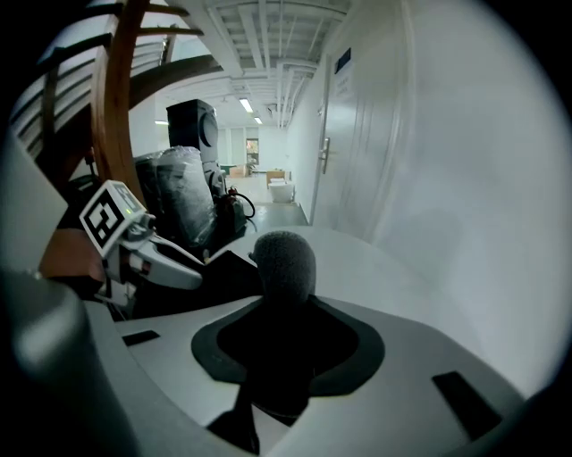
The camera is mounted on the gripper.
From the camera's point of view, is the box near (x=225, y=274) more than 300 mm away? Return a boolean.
False
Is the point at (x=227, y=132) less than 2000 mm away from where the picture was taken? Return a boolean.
False
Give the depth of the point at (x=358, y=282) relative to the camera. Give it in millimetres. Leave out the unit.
276
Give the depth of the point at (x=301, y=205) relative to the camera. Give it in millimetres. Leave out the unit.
2576
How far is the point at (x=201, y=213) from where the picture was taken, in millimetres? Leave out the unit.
1146
